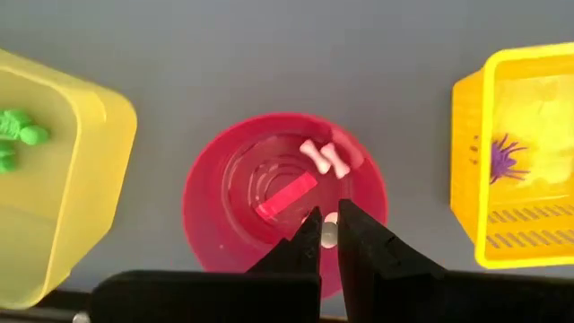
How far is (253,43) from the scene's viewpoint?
18.9 centimetres

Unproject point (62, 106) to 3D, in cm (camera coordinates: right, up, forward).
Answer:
(-15.6, 4.0, 19.7)

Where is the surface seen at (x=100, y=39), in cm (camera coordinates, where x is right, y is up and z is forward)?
(-12.4, 8.2, 18.9)

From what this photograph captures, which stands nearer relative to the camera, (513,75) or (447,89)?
(513,75)

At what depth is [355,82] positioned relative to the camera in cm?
19.4

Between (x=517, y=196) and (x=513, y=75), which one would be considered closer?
(x=513, y=75)

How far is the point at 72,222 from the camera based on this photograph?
0.506 ft

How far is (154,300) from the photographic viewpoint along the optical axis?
0.036 meters

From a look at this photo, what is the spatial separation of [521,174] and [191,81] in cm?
23.5

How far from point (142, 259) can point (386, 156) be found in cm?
20.1

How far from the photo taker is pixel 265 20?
0.186 metres

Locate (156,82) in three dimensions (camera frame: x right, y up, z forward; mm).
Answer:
(-90, 55, 195)

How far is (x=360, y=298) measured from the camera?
6.1 centimetres

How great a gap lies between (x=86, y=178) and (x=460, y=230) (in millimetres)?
248

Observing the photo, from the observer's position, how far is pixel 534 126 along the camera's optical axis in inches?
7.54

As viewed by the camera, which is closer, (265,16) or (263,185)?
(265,16)

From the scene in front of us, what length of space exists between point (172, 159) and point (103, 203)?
0.168ft

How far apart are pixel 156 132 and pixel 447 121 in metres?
0.202

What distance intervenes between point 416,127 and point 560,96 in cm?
9.1

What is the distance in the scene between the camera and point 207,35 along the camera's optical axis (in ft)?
0.617

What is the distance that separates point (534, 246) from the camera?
16.5 centimetres
